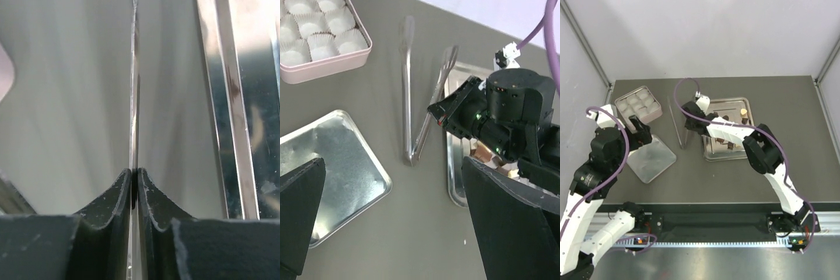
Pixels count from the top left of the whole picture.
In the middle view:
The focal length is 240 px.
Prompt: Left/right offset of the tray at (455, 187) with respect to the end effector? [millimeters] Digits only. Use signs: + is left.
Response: -128

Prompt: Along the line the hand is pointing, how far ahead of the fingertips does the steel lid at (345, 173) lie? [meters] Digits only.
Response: 0.142

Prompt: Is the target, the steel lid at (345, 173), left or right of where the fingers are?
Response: left

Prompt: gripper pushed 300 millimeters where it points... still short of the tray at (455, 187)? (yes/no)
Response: No

